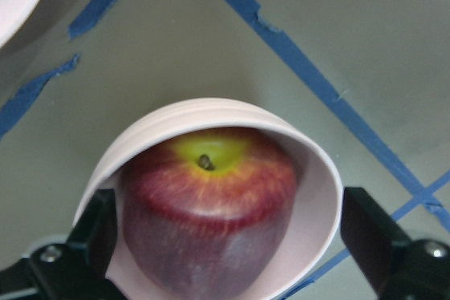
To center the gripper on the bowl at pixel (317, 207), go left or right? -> right
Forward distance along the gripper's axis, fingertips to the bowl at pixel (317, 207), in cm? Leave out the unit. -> 1.9
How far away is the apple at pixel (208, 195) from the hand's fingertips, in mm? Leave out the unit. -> 17
